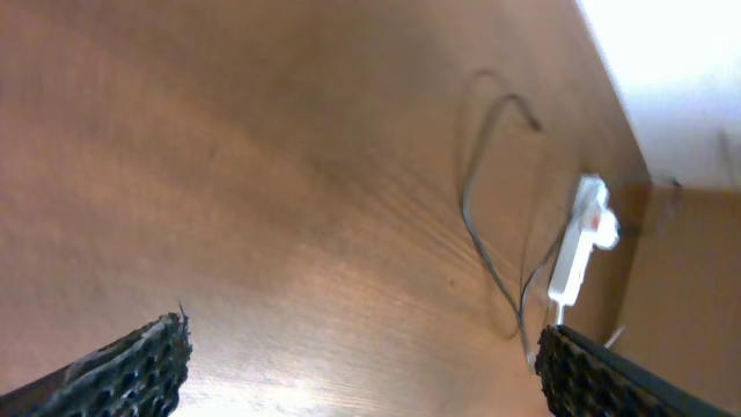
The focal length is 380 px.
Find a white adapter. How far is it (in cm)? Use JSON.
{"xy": [591, 232], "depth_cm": 58.3}
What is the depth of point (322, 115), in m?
0.28
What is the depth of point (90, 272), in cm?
20.0
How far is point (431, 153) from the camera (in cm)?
36.7
